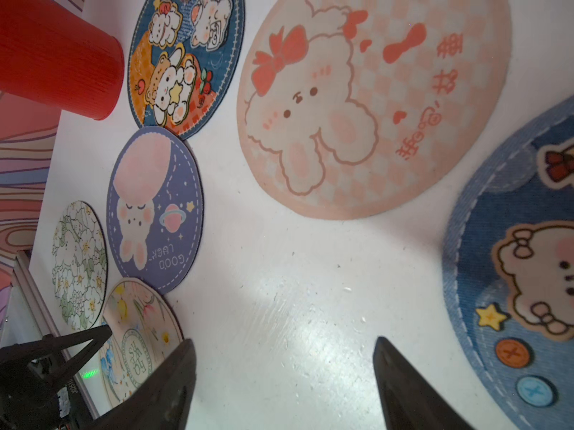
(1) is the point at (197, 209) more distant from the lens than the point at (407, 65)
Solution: Yes
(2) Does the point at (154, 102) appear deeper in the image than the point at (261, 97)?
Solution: Yes
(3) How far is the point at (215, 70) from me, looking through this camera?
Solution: Looks like 23.1 cm.
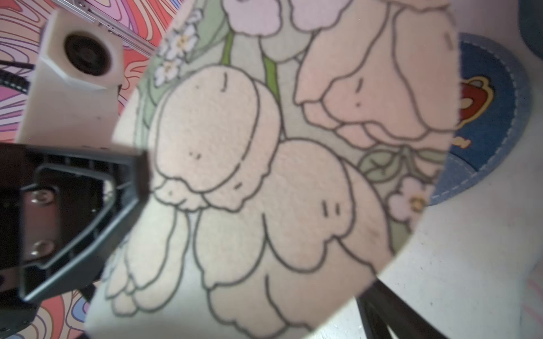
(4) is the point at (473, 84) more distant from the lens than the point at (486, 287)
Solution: Yes
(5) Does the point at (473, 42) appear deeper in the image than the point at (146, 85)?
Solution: Yes
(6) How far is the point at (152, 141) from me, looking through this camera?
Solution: Looks like 6.8 cm.
